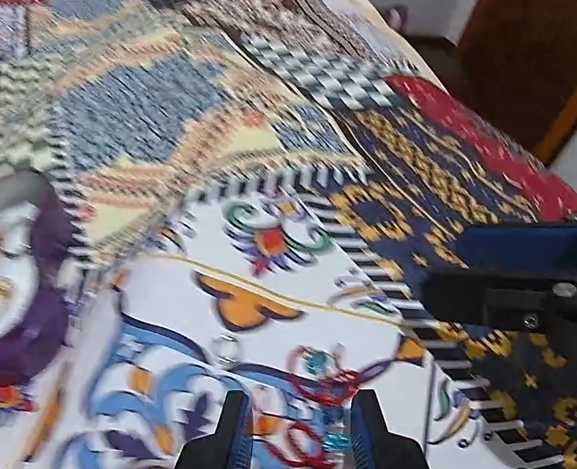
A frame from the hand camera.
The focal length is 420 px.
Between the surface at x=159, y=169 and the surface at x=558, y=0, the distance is 186.6 cm.
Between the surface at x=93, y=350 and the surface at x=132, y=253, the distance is 5.2 cm.
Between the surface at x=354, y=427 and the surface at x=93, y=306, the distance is 12.1 cm.
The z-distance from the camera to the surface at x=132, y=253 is 18.2 cm.
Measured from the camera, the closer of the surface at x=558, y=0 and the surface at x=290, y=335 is the surface at x=290, y=335.
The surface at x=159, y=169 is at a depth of 22.5 cm.
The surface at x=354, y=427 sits 10.7 cm from the camera.
